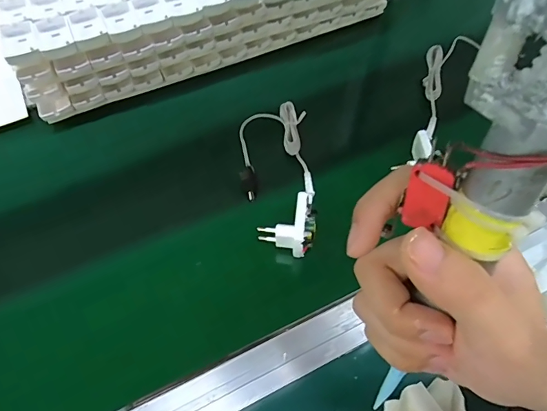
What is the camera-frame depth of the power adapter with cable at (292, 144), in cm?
45.0
